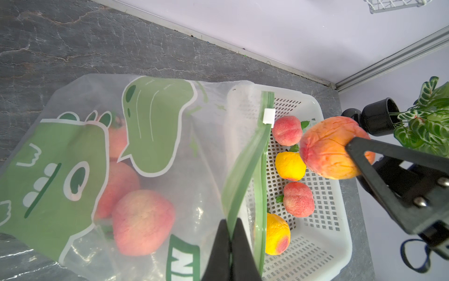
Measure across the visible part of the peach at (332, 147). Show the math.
Physical span ≈ 5.8 cm
Endpoints: (324, 176), (341, 116)
Span in the image = √((341 − 324)² + (176 − 116)²) = 62 px
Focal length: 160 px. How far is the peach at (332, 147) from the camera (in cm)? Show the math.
Depth = focal length × physical span ÷ span in the image = 160 × 5.8 ÷ 62 = 15.0 cm
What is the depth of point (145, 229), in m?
0.17
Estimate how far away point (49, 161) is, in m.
0.20
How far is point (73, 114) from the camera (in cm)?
24.6
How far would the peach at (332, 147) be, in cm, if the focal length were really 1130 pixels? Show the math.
Depth = focal length × physical span ÷ span in the image = 1130 × 5.8 ÷ 62 = 105.7 cm
